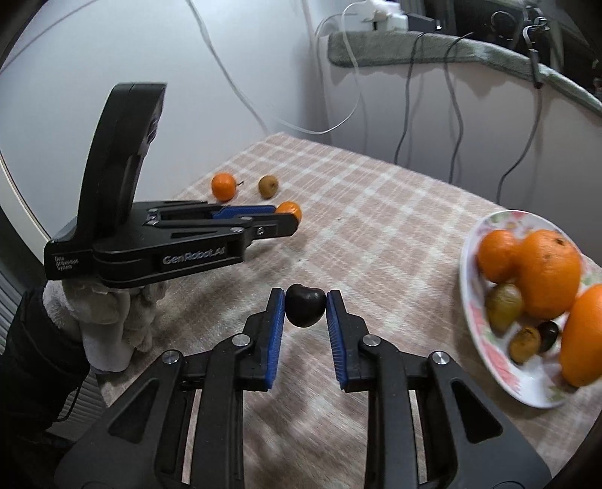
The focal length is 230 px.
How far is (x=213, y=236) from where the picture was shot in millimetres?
108

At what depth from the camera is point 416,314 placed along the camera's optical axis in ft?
0.491

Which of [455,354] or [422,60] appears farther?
[422,60]

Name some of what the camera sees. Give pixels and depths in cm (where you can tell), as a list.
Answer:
- dark fruit (305, 305): 11.6 cm
- plate (489, 346)

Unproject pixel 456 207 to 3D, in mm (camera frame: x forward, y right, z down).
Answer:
(212, 168, -33)

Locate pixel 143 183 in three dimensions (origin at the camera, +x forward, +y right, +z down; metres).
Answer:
(0.292, -0.248, -0.084)

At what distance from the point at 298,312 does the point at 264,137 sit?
379mm

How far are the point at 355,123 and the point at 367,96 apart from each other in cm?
8.2

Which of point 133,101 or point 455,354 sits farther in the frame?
point 455,354

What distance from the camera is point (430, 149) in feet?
1.280

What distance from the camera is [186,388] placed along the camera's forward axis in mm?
61

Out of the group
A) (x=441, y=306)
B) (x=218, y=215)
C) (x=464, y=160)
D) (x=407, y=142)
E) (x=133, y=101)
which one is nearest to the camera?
(x=133, y=101)

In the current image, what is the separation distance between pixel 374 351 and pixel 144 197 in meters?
0.374

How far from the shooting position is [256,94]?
36.7cm

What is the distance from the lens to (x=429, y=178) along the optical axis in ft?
0.836

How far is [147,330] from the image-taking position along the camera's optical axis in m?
0.137

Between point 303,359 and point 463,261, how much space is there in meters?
0.129

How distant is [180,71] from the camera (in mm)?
247
